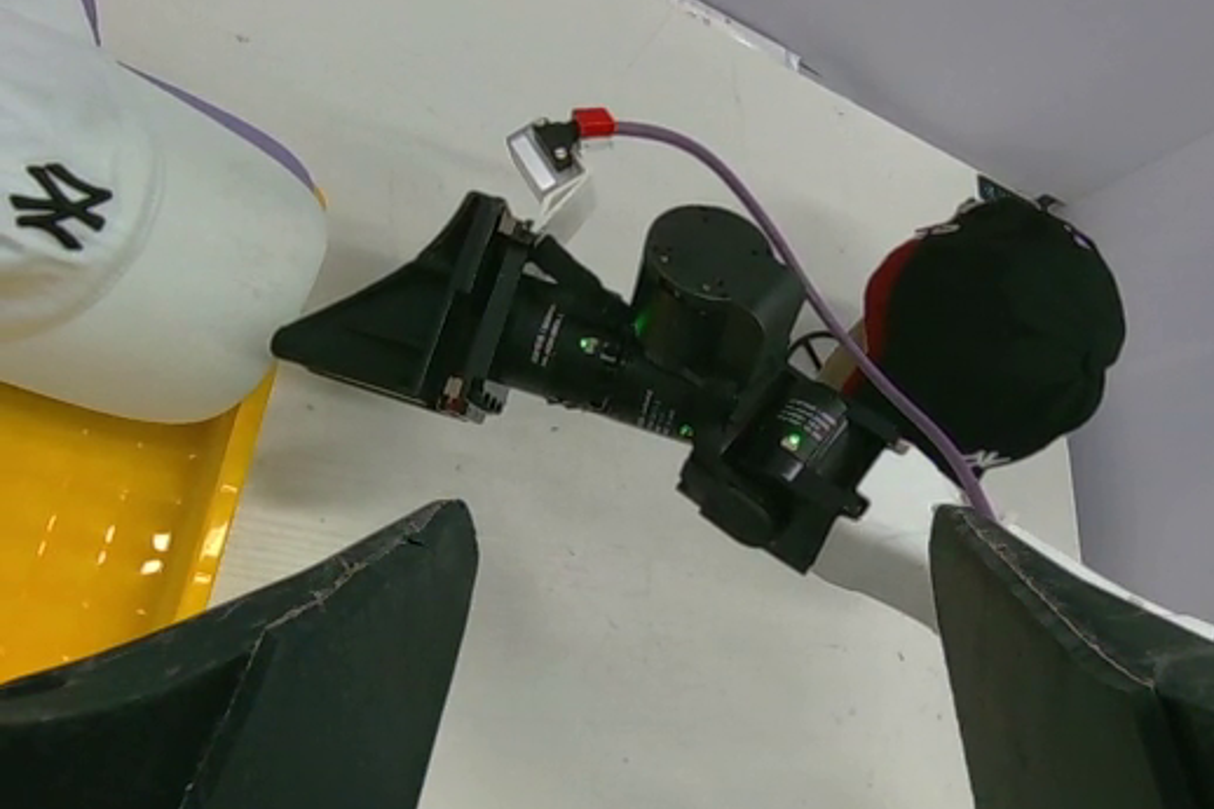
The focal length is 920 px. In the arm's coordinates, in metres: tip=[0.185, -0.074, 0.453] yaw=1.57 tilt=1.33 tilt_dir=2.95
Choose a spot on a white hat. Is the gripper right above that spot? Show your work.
White hat: at (165, 235)
Going straight down, the gripper lands at: (211, 701)
Gap right in the image ≈ -0.076 m
Gap up in the image ≈ 0.202 m
Image right, in the arm's axes = (cos(yaw), sin(yaw)) = (cos(1.57), sin(1.57)) = (0.001, 1.000)
Image up, in the arm's axes = (-sin(yaw), cos(yaw)) = (-1.000, 0.001)
Move = gap right · image right + gap up · image up = -0.076 · (0.001, 1.000) + 0.202 · (-1.000, 0.001) = (-0.202, -0.076) m
Goal = tip + move = (0.185, -0.074) + (-0.202, -0.076) = (-0.017, -0.150) m
Distance to move = √((-0.202)² + (-0.076)²) = 0.216 m
Lined up (within 0.02 m)? 0.216 ≥ 0.02, so no
